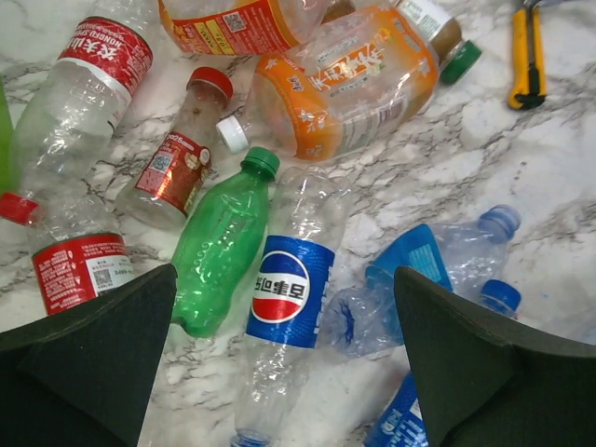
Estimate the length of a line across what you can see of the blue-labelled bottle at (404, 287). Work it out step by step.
True size: about 20.8 cm
Edges: (321, 336), (520, 220)
Size in the image = sqrt((520 - 321)^2 + (336 - 220)^2) = 230 px
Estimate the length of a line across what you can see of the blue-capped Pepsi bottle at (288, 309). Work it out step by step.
True size: about 5.2 cm
Edges: (253, 301), (320, 317)
Size in the image = sqrt((320 - 253)^2 + (317 - 301)^2) = 69 px
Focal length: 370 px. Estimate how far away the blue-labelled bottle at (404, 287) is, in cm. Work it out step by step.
Depth = focal length * true size / size in the image = 370 * 20.8 / 230 = 33.5 cm
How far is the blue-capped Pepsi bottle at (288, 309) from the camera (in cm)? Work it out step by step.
Depth = focal length * true size / size in the image = 370 * 5.2 / 69 = 27.9 cm
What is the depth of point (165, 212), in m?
0.28
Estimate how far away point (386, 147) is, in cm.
36.5
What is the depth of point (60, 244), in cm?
25.4
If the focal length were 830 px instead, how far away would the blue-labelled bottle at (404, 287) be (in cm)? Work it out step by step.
Depth = focal length * true size / size in the image = 830 * 20.8 / 230 = 75.1 cm
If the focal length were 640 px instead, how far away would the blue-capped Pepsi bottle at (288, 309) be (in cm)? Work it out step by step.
Depth = focal length * true size / size in the image = 640 * 5.2 / 69 = 48.2 cm
